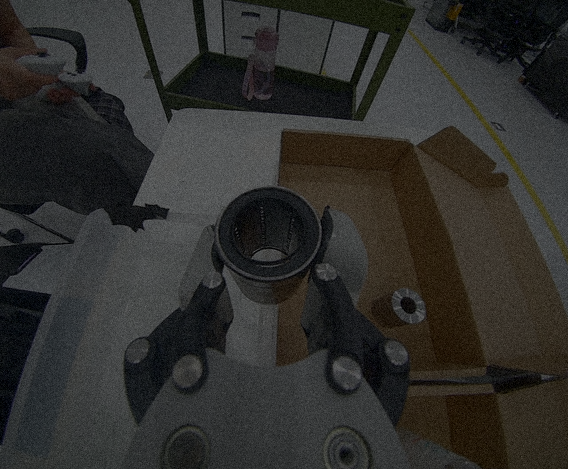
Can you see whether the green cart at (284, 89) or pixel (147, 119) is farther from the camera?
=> Pixel (147, 119)
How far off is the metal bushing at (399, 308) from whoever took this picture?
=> 22.3cm
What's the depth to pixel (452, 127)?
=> 30.7cm
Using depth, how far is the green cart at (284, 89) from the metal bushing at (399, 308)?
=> 86.7cm
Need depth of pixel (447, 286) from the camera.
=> 24.3cm
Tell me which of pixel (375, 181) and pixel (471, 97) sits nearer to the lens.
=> Pixel (375, 181)
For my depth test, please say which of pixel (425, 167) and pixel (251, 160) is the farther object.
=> Pixel (251, 160)
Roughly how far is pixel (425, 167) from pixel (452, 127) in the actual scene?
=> 7.6cm
